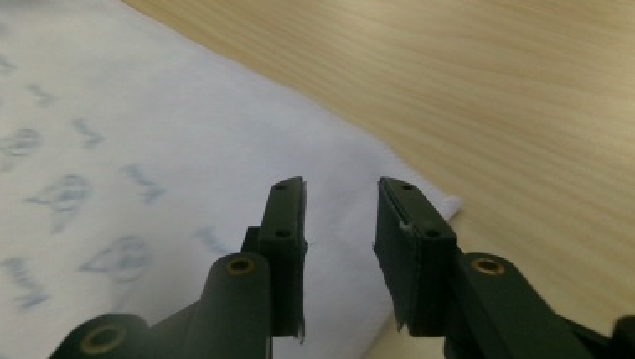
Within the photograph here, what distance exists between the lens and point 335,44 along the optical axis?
218 mm

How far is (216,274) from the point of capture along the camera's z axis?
0.214ft

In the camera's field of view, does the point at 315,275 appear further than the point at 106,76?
No

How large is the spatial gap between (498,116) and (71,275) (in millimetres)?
208

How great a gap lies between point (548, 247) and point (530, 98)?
0.258 feet

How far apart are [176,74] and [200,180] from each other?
0.276ft

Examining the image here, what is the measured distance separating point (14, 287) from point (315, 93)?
168 mm

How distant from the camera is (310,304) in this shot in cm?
13.8

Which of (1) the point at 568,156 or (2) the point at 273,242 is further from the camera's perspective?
(1) the point at 568,156

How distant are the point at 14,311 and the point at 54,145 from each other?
9.4 centimetres

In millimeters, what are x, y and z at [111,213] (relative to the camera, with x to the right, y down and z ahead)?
(-99, 16, 171)

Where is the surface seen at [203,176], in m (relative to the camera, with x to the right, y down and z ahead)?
(-0.055, -0.001, 0.176)

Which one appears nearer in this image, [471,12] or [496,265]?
[496,265]

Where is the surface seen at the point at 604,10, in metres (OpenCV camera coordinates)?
(0.160, -0.094, 0.207)

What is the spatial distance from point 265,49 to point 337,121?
76 millimetres

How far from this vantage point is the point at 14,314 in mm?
149

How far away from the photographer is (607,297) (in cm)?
12.8

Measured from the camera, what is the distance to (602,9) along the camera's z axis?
208 millimetres

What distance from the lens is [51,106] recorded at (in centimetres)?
22.0

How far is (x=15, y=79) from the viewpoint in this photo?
0.239 metres

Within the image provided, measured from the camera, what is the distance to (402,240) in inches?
3.24

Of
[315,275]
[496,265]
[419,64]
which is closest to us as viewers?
[496,265]

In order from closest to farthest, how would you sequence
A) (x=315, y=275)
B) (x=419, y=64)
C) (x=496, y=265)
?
(x=496, y=265) → (x=315, y=275) → (x=419, y=64)
